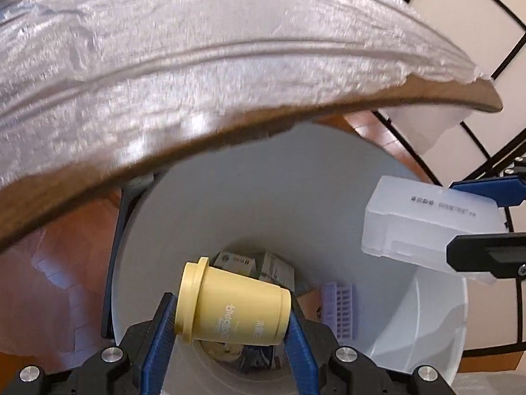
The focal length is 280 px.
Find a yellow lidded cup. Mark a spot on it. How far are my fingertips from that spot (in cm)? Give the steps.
Where the fingertips would meet: pixel (226, 309), depth ≈ 13.1 cm
Yellow lidded cup: pixel (234, 310), depth ≈ 9.8 cm
Ahead = object depth - fingertip depth = 9.8 - 13.1 = -3.3 cm
Right of the fingertips ≈ 0.3 cm
Down from the fingertips ≈ -0.8 cm
Straight-line distance = sqrt(ahead^2 + right^2 + down^2) = sqrt((-3.3)^2 + 0.3^2 + (-0.8)^2) = 3.4 cm
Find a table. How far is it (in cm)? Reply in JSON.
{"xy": [137, 71], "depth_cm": 12.2}
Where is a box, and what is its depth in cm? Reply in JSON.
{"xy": [423, 228], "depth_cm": 10.9}
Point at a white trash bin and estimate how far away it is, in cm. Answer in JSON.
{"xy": [414, 349], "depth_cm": 20.3}
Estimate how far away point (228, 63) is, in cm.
12.9
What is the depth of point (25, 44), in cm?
13.2
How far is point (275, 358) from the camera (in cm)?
35.1
